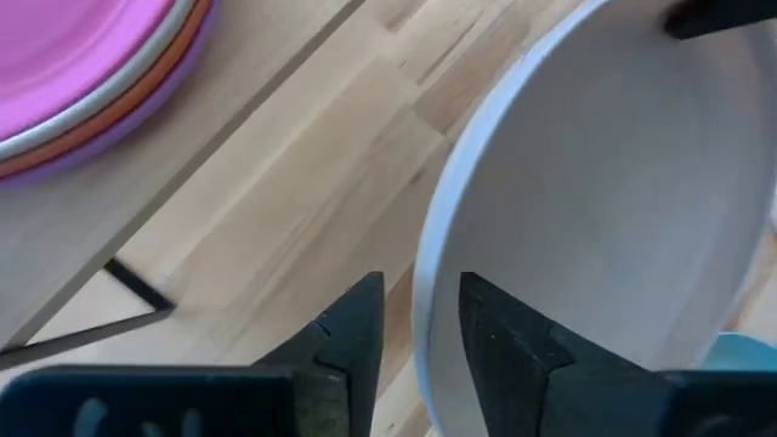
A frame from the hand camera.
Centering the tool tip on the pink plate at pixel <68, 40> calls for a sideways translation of 4.8 in left.
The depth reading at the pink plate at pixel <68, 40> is 5.2 in.
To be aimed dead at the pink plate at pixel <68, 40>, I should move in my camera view up.
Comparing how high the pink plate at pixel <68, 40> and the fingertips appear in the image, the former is higher.
